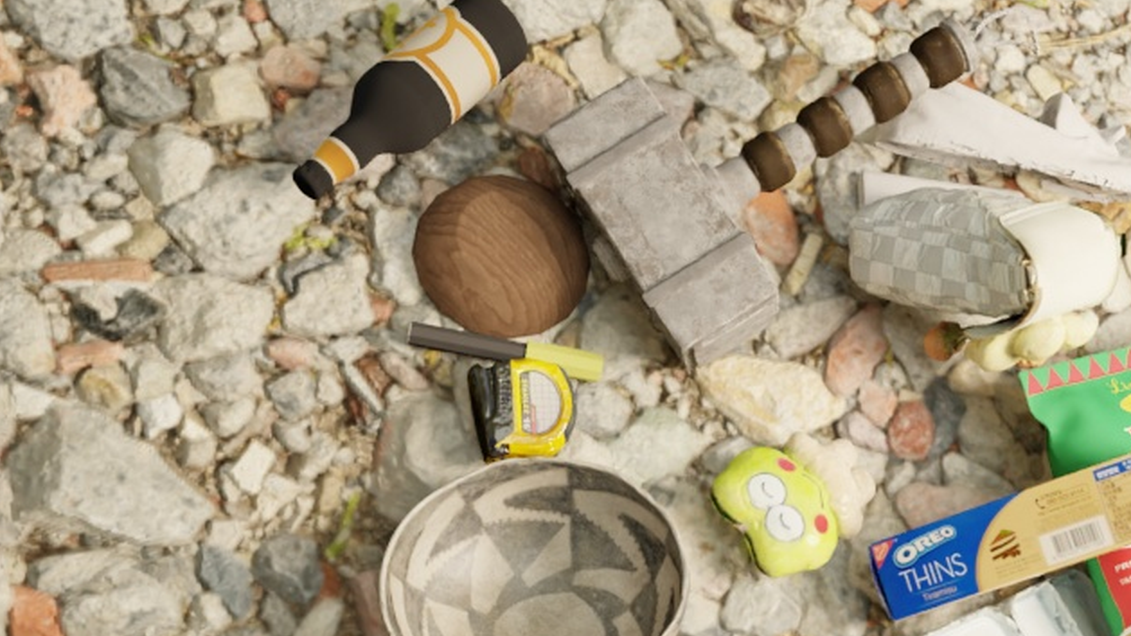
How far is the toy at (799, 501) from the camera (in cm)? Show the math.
Edges: (710, 494), (869, 494)
Real size ≈ 10.4 cm
Size in pixels = 869 − 710 = 159 px
Focal length ≈ 1650 px
Distance from the camera = focal length × real size / size in pixels = 1650 × 10.4 / 159 = 107.9 cm
